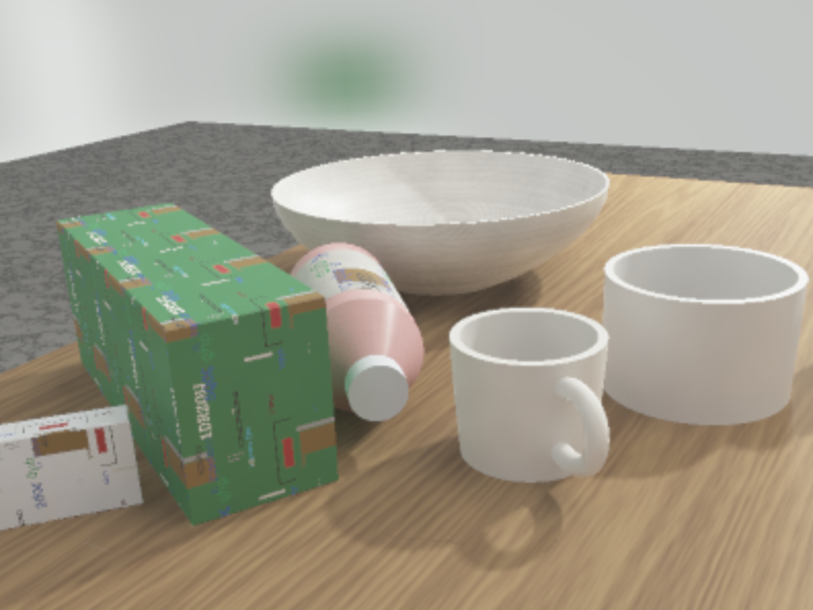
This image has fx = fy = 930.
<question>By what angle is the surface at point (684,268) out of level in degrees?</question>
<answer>90</answer>
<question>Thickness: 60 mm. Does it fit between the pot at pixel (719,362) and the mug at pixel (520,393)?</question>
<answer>no</answer>
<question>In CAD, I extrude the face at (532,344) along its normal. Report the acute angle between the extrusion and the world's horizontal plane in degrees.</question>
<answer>3</answer>
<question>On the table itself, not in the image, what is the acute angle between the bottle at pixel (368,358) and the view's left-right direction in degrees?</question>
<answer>79</answer>
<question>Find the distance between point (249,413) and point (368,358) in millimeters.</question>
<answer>76</answer>
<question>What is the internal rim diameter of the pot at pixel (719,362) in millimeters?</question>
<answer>95</answer>
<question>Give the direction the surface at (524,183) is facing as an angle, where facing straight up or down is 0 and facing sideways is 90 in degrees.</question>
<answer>57</answer>
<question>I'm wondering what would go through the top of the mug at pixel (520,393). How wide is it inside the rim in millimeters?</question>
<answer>66</answer>
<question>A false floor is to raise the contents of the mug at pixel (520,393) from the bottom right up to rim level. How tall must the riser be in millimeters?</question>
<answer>59</answer>
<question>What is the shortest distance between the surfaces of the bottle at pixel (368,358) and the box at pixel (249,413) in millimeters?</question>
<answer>15</answer>
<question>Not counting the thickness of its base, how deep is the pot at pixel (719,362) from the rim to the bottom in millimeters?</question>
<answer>62</answer>
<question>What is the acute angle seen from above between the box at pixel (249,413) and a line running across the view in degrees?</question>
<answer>60</answer>
